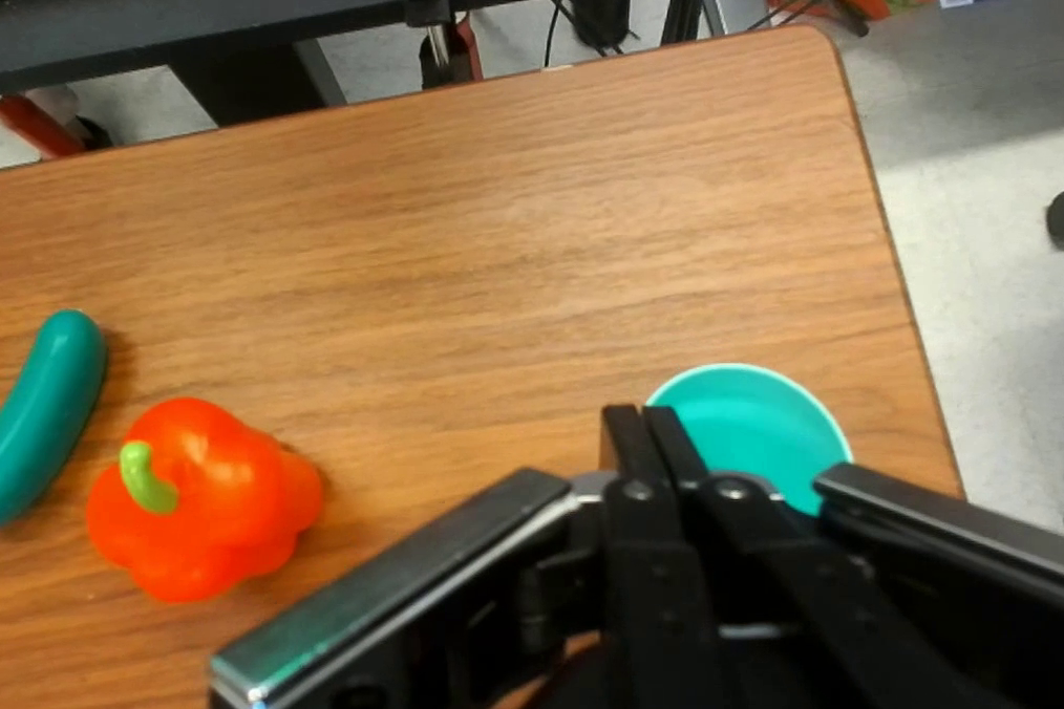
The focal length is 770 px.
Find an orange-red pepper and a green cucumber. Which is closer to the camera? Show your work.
Orange-red pepper: at (206, 496), depth ≈ 18.5 cm
Green cucumber: at (5, 473), depth ≈ 22.6 cm
Compare the depths: 18.5 < 22.6
Closer: orange-red pepper
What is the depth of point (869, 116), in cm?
102.2
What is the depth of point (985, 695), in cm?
7.4
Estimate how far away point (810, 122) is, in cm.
25.1
